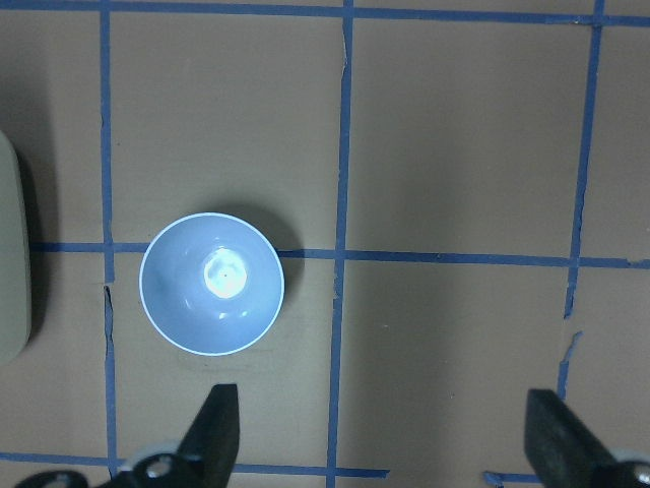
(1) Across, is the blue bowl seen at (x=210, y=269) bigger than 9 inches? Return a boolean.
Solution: false
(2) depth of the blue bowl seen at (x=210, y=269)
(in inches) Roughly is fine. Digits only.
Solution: 19
